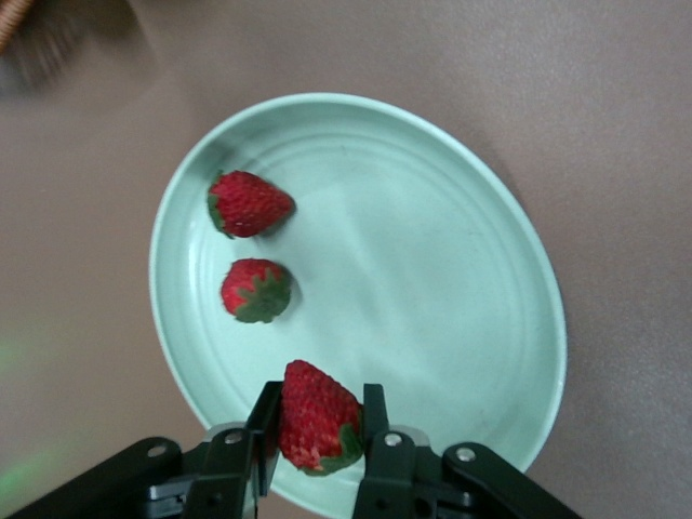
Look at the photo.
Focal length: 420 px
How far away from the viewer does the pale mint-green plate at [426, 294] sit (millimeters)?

185

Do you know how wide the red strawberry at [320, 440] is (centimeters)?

2.5

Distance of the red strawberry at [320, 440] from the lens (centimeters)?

12.6

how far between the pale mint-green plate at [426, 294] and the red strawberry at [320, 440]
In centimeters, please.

8.3

